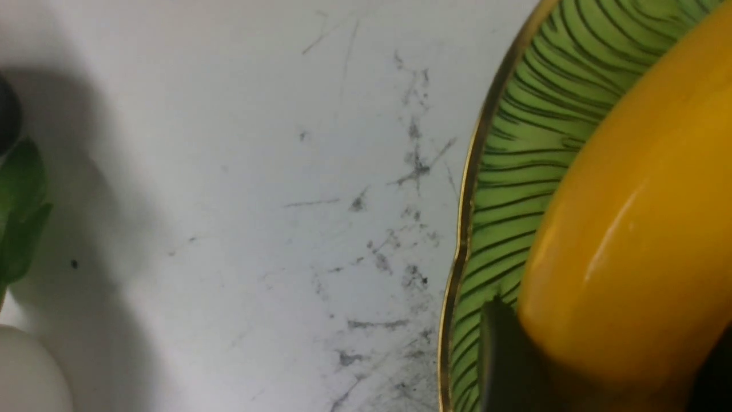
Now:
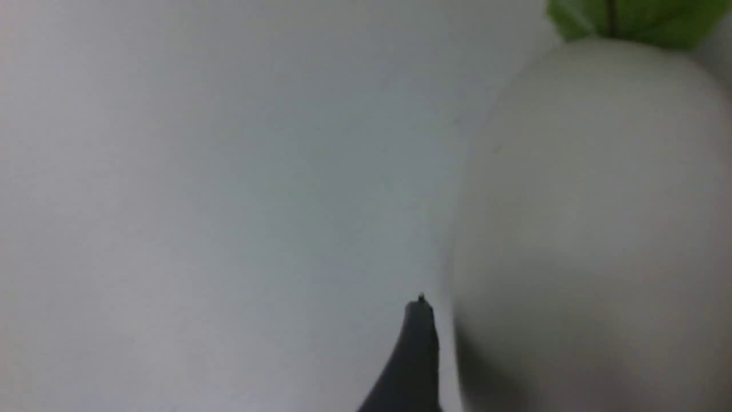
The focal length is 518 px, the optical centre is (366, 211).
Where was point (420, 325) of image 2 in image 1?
on the gripper
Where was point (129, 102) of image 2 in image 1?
out of view
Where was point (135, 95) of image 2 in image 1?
out of view
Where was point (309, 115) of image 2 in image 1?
out of view
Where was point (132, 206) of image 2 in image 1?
out of view
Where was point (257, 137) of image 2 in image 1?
out of view
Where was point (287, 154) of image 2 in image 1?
out of view
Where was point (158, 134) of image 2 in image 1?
out of view
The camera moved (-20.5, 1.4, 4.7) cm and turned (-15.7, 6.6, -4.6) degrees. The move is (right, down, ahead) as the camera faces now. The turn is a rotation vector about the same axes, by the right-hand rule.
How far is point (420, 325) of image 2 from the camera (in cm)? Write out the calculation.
In image 1: it moves with the camera, so can't triangulate
Depth ≈ 10.9 cm
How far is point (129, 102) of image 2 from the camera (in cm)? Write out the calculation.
In image 1: out of view, so can't triangulate
Depth ≈ 13.8 cm
